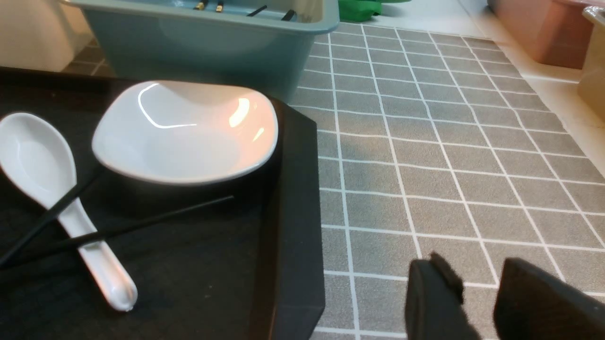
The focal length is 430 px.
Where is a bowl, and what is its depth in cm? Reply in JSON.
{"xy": [185, 133], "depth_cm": 36.0}
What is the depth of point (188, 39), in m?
0.357
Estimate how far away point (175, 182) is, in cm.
28.3
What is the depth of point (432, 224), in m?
0.334
